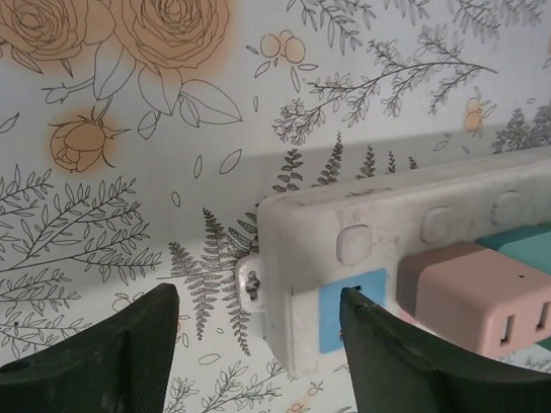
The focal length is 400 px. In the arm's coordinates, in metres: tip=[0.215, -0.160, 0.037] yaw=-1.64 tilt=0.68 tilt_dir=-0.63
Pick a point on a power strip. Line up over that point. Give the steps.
Power strip: pixel (331, 238)
Where the gripper would land: (234, 270)
Error right in the picture ≈ 0.031 m
Error up in the picture ≈ 0.018 m
Picture right, in the arm's axes = (cos(yaw), sin(yaw)) = (cos(-1.64), sin(-1.64)) = (-0.069, -0.998)
Picture up, in the arm's axes = (-sin(yaw), cos(yaw)) = (0.998, -0.069)
Move = error right * picture right + error up * picture up = 0.031 * (-0.069, -0.998) + 0.018 * (0.998, -0.069) = (0.016, -0.032) m
New position = tip + move = (0.215, -0.160) + (0.016, -0.032) = (0.231, -0.192) m
Length of the move = sqrt(0.016^2 + (-0.032)^2) = 0.036 m
Lined up to begin with (within 0.02 m)? 0.036 >= 0.02, so no
